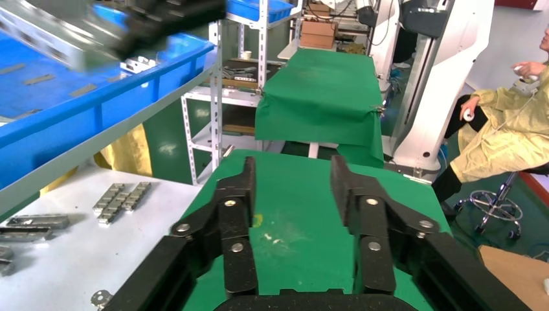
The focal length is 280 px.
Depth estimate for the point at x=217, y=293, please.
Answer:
approx. 37.9 centimeters
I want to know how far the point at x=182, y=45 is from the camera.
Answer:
approx. 54.3 centimeters
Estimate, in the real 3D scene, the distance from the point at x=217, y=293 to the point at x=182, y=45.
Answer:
approx. 44.5 centimeters
